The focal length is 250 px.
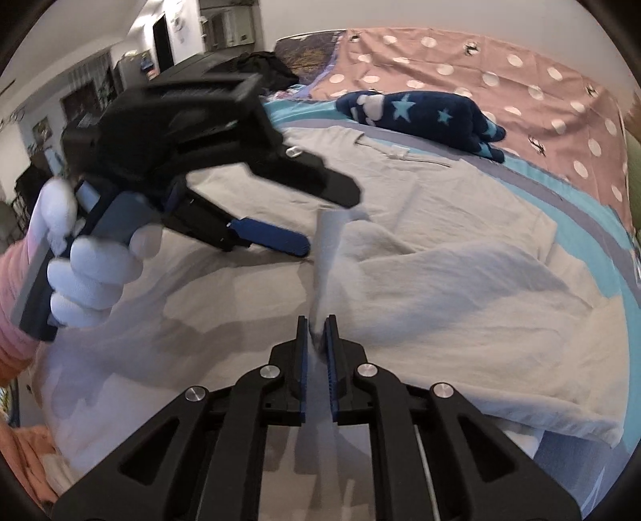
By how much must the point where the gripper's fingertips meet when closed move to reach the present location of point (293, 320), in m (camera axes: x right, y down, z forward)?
(-0.015, -0.002, 0.010)

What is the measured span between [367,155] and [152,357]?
12.00 inches

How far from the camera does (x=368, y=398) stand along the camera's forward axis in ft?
0.23

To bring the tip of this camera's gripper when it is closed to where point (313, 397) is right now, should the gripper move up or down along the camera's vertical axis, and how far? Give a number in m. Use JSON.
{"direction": "down", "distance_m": 0.030}

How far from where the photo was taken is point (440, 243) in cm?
17.1

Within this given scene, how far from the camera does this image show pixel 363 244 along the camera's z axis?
16.7 cm

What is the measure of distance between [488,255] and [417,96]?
0.35m

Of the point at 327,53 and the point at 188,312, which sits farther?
the point at 327,53

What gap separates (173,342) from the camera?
0.427ft

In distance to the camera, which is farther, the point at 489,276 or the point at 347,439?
the point at 489,276

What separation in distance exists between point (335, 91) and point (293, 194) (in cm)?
90.4

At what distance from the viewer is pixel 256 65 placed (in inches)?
37.28

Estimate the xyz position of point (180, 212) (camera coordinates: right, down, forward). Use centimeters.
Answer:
(-9.0, -3.2, 14.2)

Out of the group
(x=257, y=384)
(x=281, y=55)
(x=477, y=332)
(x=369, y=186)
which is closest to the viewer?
(x=257, y=384)

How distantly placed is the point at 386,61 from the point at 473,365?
1.18 meters

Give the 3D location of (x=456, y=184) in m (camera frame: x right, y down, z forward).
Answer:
(0.151, -0.084, 0.229)

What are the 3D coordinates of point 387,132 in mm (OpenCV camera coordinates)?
(118, -218, 368)

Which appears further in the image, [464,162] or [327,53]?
[327,53]

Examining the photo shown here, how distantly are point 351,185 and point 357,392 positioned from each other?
0.280 ft

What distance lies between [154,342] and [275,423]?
0.371 feet

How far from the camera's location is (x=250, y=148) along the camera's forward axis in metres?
0.09

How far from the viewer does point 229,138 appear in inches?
3.50

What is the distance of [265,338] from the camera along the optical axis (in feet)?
0.43

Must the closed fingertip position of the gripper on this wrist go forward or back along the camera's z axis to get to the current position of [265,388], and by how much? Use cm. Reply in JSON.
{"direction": "back", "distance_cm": 5.8}

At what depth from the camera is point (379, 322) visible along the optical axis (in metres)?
0.13

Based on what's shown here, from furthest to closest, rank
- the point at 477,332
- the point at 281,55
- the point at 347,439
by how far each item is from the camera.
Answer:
the point at 281,55, the point at 477,332, the point at 347,439

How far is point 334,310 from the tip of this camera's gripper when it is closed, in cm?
1.3
